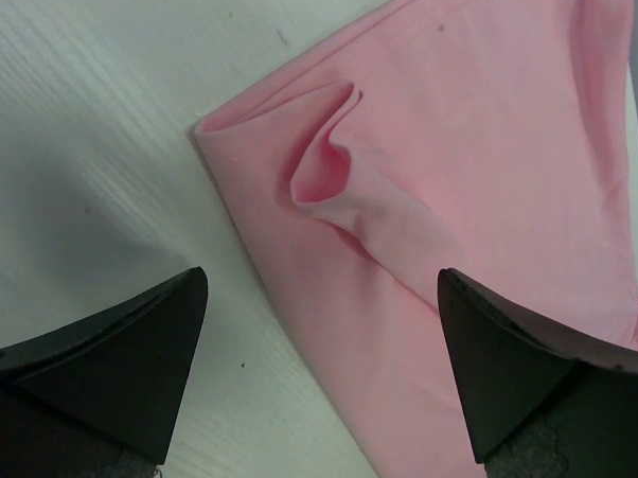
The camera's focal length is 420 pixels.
Measured at the fingertips, my distance to the pink cloth at [446, 134] is 12.5 cm.
